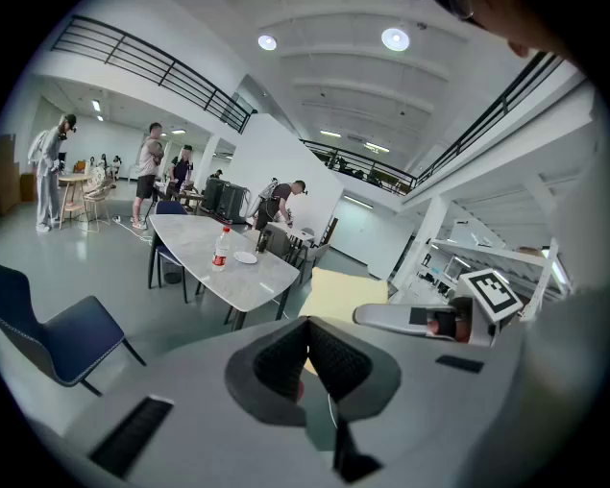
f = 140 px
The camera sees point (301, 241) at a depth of 2.6 m.
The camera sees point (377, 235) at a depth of 5.1 m.
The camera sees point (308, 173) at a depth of 3.4 m.
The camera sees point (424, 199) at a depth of 2.4 m.
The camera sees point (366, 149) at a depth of 6.0 m.
